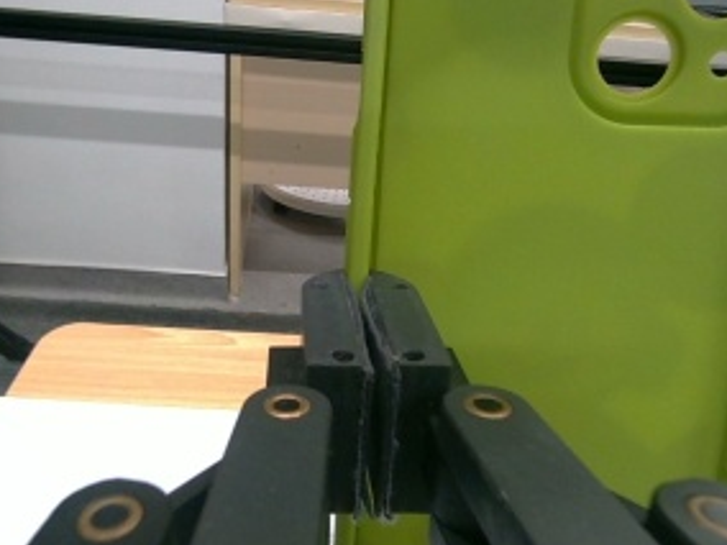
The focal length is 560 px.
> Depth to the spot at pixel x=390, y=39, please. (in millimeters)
133 mm
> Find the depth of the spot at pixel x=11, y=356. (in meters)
1.154 m
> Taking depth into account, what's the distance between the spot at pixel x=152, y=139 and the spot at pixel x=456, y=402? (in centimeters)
127.7 cm
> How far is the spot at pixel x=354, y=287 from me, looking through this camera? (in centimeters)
11.9 cm
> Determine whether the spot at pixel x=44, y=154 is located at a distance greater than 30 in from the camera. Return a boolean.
true
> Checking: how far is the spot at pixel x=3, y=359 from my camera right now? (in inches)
46.8 in
